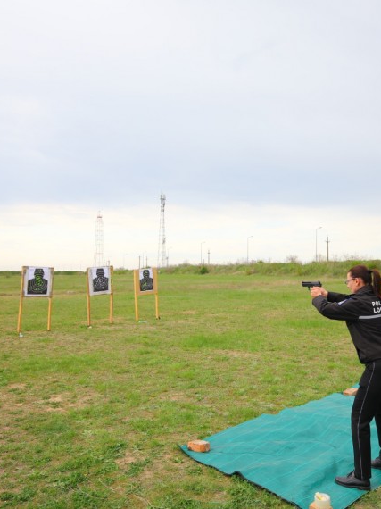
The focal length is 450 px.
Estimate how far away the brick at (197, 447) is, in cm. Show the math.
Edge pixels: (186, 445), (210, 447)
Actual size ~ 24.8 cm
Size in the image = sqrt((210 - 186)**2 + (447 - 445)**2) = 24 px
Depth = focal length * actual size / size in the image = 450 * 24.8 / 24 = 465.0 cm
